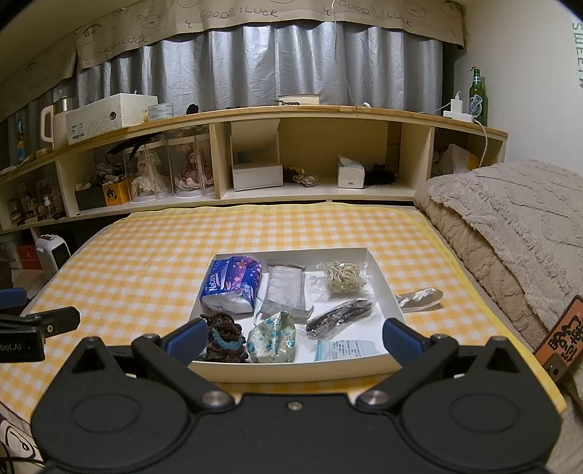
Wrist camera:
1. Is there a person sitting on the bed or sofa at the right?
No, nobody is there.
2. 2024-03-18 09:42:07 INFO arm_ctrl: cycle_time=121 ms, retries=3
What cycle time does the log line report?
The log line reports a cycle time of 121 ms.
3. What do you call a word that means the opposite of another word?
An antonym
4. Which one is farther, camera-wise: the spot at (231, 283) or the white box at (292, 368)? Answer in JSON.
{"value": "spot at (231, 283)"}
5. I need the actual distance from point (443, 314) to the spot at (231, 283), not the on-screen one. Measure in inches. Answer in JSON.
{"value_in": 15.5}
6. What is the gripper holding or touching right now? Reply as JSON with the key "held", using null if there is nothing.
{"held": null}
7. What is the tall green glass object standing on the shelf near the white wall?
It is a bottle.
